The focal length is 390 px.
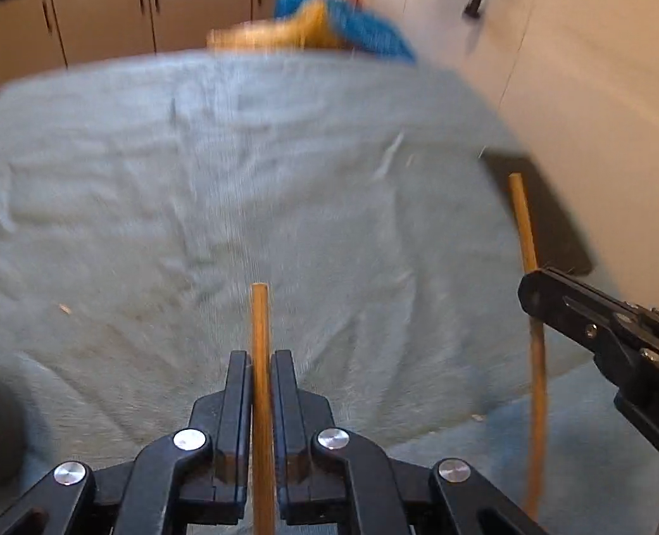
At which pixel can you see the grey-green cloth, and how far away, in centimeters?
(151, 192), 28.6 centimeters

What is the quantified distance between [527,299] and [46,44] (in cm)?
163.4

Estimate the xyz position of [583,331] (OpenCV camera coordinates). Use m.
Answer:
(0.098, 0.024, 0.123)

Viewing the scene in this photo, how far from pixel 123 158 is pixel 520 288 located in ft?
1.072

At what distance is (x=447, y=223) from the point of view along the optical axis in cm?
32.1

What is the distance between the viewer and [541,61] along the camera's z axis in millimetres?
473

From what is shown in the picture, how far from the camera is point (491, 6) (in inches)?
21.08

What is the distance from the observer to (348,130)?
1.254 feet

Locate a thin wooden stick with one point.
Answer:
(262, 344)

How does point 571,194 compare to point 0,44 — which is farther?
point 0,44

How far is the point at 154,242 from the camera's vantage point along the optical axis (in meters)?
0.257

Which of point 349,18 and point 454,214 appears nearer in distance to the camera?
point 454,214

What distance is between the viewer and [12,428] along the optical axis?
0.142 metres

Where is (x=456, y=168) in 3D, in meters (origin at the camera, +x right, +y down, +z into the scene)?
(0.133, -0.099, 0.375)

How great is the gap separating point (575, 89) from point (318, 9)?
0.569 m

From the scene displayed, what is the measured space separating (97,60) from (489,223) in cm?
148.9

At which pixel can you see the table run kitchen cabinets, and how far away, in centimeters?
(144, 5), 102.5 centimeters

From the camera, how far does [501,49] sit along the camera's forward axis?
1.808 ft

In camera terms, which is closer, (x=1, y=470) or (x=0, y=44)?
(x=1, y=470)

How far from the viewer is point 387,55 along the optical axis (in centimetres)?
77.1
